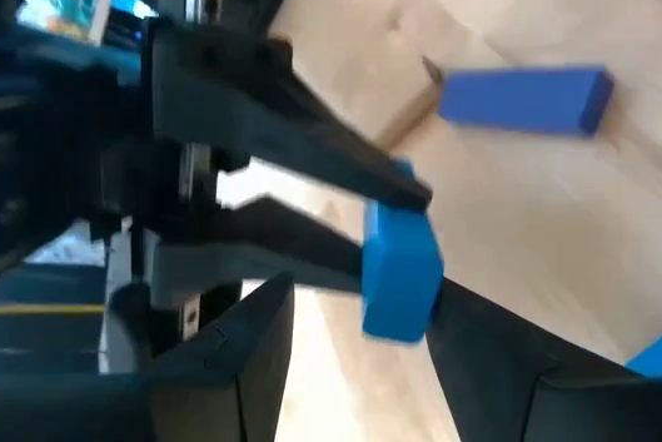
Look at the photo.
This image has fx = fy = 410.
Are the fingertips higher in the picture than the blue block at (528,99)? no
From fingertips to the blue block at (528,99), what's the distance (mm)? about 122 mm
